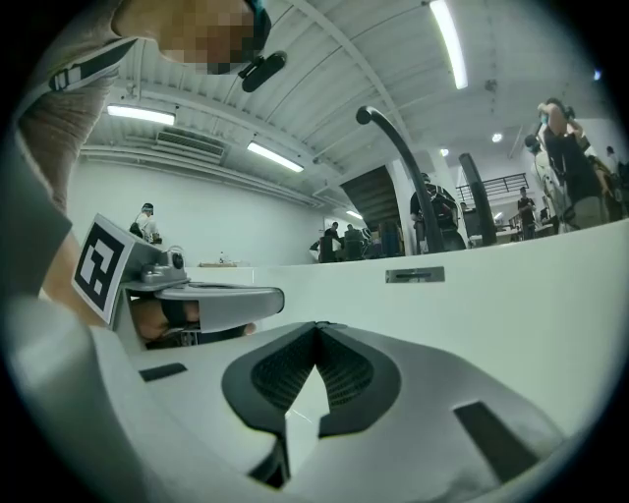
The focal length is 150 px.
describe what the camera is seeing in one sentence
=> A fisheye view over a gripper's dark ribbed fingers at a white surface, with a person close by on the left, another gripper-like device with a black-and-white marker, and several people in a bright workshop-like room behind.
Would you say the tall black spout @ [409, 157] lies more than 0.12 meters from where the camera is?
=> yes
Along the viewing direction, how far away is the spot at [245, 137] (m)? Just the number.
=> 2.177
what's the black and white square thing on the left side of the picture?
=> It's a printed fiducial marker, like an ArUco tag, mounted on a grey device.
Quick sanity check: the spot at [402, 185] more than 5.3 meters out from the camera?
=> no
Which one's further back, the spot at [444, 314] or the spot at [244, 304]?
=> spot at [444, 314]
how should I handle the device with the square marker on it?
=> Hold it by its body and keep your fingers off the printed marker so it stays clean and visible.
